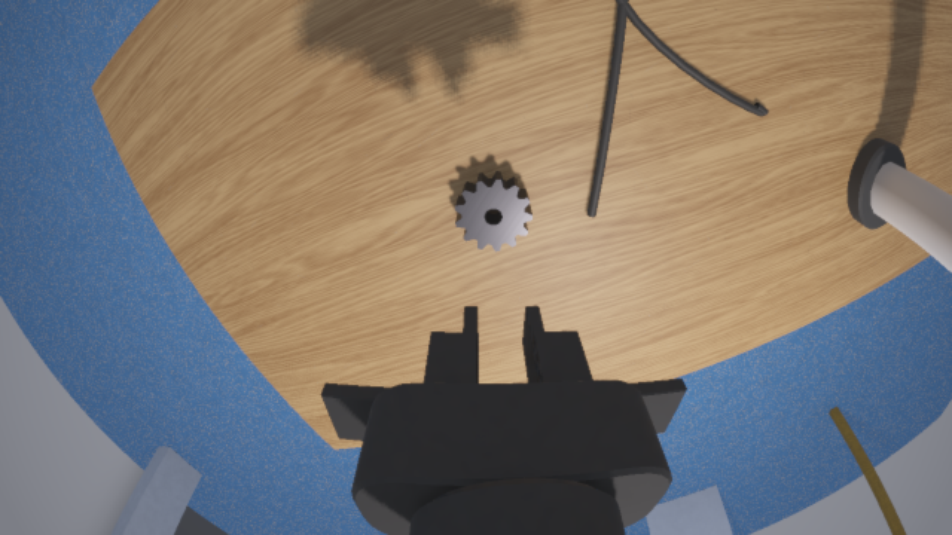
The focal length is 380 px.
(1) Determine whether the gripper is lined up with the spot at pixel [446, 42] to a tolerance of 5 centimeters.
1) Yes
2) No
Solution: 2) No
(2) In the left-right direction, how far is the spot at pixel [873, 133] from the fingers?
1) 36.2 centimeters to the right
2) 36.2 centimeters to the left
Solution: 1) 36.2 centimeters to the right
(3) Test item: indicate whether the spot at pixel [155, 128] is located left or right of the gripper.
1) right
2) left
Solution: 2) left
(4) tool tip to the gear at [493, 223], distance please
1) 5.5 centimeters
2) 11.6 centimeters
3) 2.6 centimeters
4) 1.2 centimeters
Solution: 2) 11.6 centimeters
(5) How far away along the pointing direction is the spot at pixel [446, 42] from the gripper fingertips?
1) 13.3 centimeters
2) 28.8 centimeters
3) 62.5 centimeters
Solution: 1) 13.3 centimeters
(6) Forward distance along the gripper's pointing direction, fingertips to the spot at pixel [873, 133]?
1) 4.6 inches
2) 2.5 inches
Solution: 1) 4.6 inches
